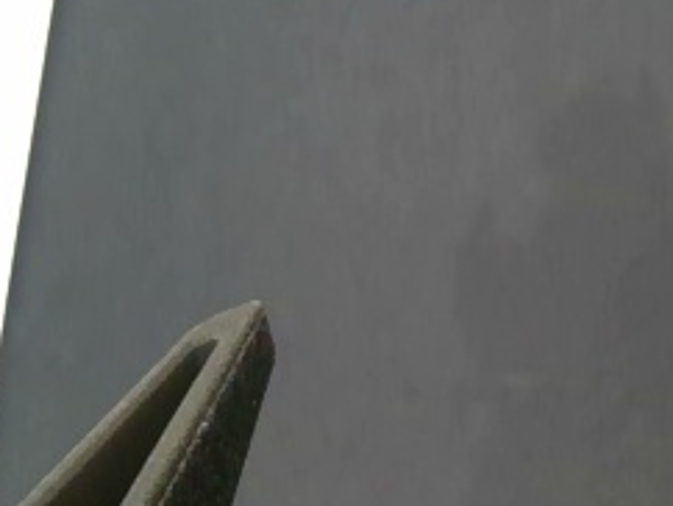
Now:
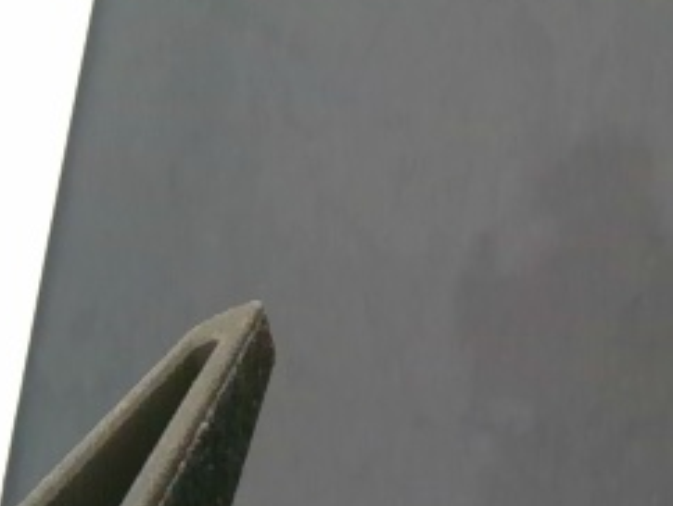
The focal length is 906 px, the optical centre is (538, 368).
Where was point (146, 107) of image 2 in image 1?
[119, 63]
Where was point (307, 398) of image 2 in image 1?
[295, 371]
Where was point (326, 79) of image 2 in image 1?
[308, 31]
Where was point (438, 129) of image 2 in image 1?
[427, 83]
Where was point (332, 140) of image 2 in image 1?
[316, 96]
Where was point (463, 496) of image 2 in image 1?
[458, 470]
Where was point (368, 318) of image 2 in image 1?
[357, 285]
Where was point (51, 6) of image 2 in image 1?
out of view
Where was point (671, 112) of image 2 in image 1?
out of view
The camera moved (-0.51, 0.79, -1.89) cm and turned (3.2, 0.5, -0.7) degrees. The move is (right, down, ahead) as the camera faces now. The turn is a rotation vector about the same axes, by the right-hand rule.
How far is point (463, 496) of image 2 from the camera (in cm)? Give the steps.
Same point in image 1: (458, 470)
Lens distortion: small
Corrected for the turn = (458, 470) rotated by (-3.2, -0.5, 0.7) degrees = (448, 521)
Parallax in y = 521 − 496 = 25 px
Pixels from centre = 521 − 368 = 153 px
Depth = (focal length × move down − pixels from centre × move ahead) ÷ parallax = (906 × 0.79 − 153 × (-1.89)) ÷ 25 = (715.74 − (-289.17)) ÷ 25 = 1004.91 ÷ 25 = 40.2 cm
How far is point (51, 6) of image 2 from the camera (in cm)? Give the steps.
Same point in image 1: out of view, so can't triangulate
Depth by eye ≈ 48.8 cm
